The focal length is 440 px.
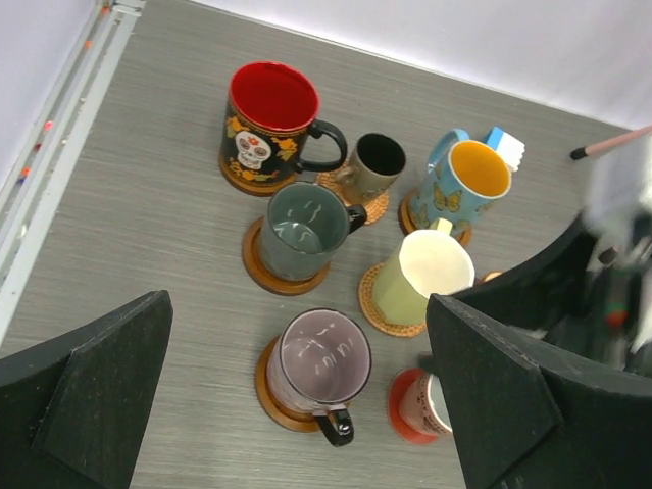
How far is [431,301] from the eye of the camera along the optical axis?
5.79 inches

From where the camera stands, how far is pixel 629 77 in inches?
32.28

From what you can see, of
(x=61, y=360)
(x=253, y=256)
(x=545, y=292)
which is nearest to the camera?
(x=61, y=360)

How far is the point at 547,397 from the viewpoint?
0.08 metres

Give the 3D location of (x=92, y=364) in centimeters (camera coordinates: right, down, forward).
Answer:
(-5.1, 2.6, 9.2)

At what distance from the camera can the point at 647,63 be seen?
79.5cm

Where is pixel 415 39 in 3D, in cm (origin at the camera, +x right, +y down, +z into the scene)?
(15.5, -35.6, 77.0)

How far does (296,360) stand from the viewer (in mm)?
431

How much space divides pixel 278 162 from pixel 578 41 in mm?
596

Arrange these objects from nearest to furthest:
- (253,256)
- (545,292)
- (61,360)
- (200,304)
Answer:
1. (61,360)
2. (545,292)
3. (200,304)
4. (253,256)

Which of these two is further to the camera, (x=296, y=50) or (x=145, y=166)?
(x=296, y=50)

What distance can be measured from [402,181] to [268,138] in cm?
24.8

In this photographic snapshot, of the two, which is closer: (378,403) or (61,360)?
(61,360)

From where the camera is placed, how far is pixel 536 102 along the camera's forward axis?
2.777 ft

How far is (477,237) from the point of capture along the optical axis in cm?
65.0

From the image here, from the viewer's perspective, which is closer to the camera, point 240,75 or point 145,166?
point 240,75

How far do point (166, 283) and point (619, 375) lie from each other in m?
0.47

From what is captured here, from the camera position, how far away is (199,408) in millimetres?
437

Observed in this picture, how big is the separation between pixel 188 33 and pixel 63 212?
357 millimetres

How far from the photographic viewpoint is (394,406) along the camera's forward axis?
493 mm

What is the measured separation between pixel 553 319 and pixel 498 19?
0.64 metres

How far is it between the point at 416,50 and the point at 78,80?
554 millimetres

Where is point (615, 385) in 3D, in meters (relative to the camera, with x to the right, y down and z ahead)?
(0.045, 0.022, 0.070)
